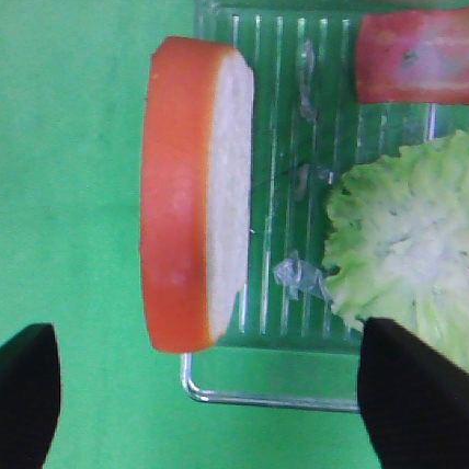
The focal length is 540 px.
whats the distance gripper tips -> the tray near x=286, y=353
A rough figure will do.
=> Approximately 18 cm.
